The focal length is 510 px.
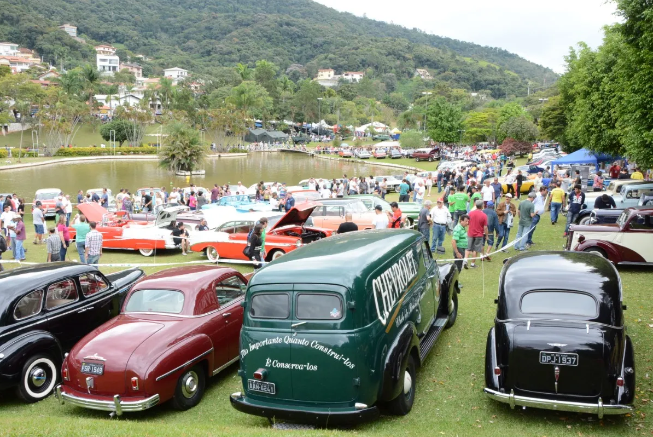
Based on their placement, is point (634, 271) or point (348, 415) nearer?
point (348, 415)

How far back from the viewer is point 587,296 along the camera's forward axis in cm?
669

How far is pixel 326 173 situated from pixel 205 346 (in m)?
54.7

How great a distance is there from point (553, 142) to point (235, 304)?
73.3 metres

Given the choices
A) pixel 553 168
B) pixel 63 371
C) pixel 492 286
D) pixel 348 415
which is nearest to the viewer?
pixel 348 415

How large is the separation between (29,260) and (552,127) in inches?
1804

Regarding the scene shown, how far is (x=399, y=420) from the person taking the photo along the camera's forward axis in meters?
6.45

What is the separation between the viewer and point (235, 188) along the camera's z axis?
101 ft

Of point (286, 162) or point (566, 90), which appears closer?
point (566, 90)

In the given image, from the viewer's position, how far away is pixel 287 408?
605 centimetres

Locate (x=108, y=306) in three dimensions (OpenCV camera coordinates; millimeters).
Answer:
(-3986, 1602, 9306)

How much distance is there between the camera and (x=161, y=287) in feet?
26.3

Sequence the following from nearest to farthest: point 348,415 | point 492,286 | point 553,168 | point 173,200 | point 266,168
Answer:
point 348,415 < point 492,286 < point 173,200 < point 553,168 < point 266,168

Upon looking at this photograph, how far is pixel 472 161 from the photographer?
161 ft

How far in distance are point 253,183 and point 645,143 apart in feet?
136

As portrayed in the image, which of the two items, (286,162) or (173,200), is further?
(286,162)

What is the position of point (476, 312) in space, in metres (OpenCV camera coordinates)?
(3.02, 1.89, 10.38)

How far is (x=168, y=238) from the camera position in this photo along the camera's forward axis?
1768cm

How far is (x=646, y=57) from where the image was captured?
1428 cm

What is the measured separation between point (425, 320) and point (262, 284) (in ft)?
9.87

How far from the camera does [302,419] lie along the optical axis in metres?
5.99

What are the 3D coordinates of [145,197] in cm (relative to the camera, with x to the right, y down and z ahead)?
(-926, -107, 2613)

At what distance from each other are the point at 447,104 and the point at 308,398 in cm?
7610
